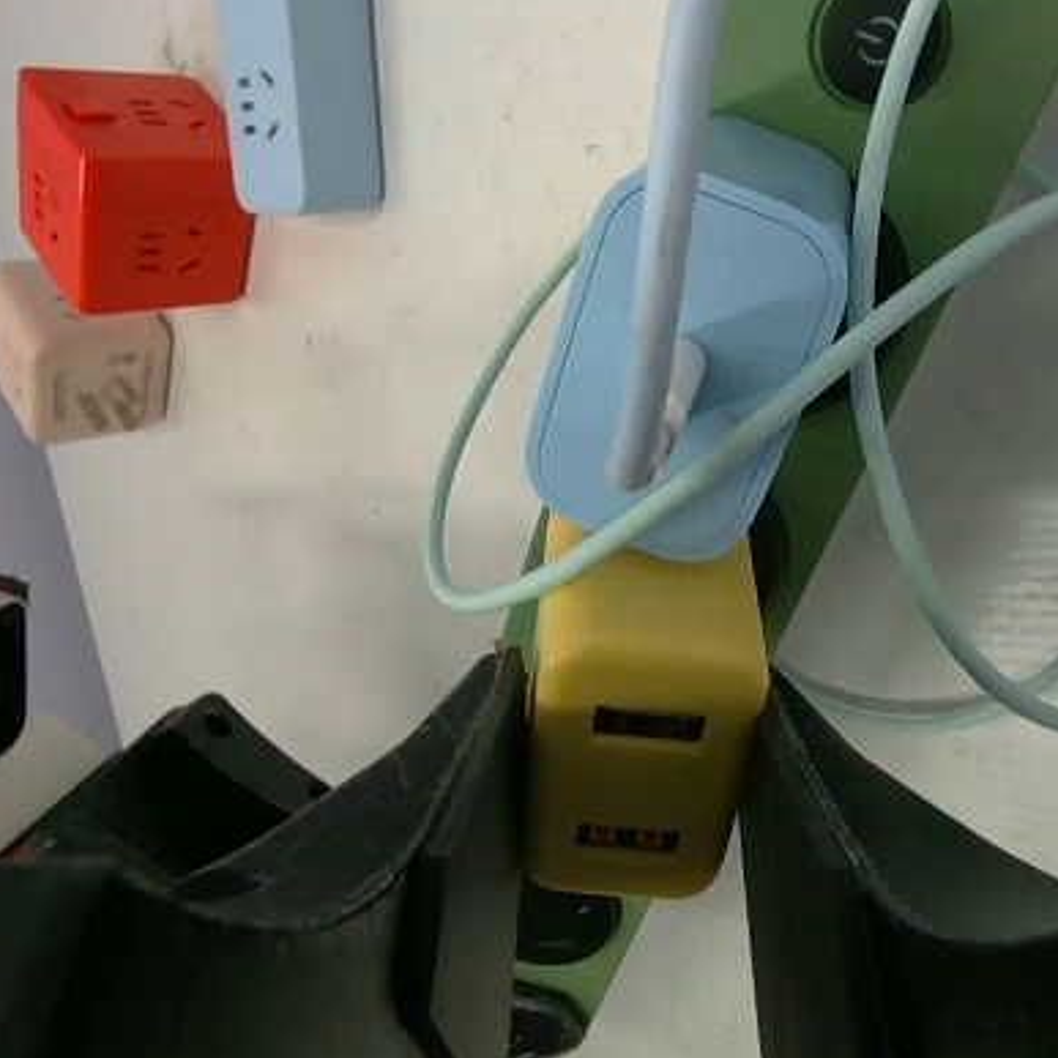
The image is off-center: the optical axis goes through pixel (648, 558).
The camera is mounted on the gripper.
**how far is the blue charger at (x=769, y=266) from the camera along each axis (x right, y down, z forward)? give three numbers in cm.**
1.3, -3.2, 11.6

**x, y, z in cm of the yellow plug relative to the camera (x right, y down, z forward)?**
0.1, 1.4, 12.1

